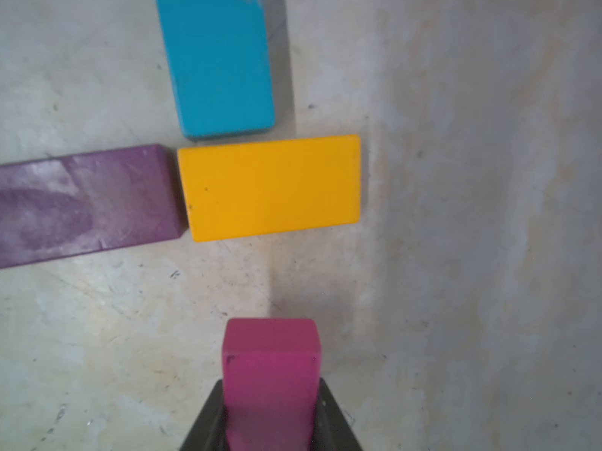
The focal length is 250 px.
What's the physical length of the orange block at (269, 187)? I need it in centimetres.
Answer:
Somewhere around 6.2 cm.
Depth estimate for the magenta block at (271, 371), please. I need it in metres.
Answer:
Around 0.073 m.
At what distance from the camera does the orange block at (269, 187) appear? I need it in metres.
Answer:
I'd say 0.087 m.
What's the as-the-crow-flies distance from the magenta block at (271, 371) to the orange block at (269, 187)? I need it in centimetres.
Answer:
5.3 cm or so.
